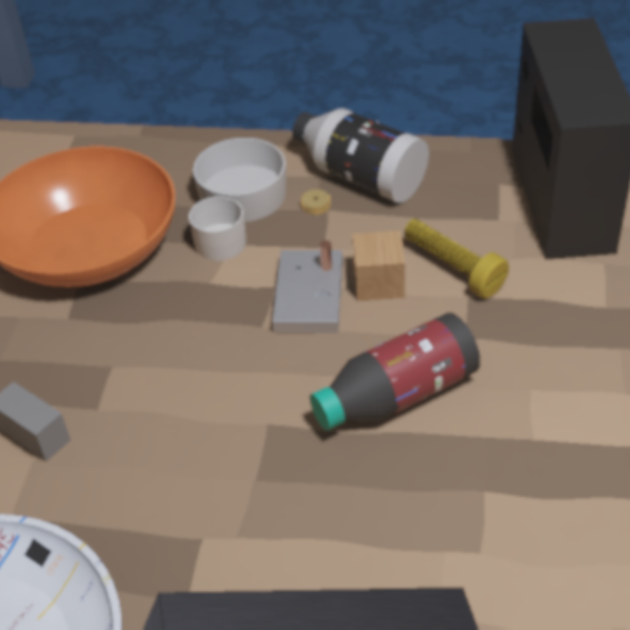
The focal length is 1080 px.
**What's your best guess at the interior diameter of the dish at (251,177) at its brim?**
82 millimetres

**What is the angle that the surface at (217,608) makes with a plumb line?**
67°

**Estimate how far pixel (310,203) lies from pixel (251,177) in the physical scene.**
76 millimetres

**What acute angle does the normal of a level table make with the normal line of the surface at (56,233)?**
0°

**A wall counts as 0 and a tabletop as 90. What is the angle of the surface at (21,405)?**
90°

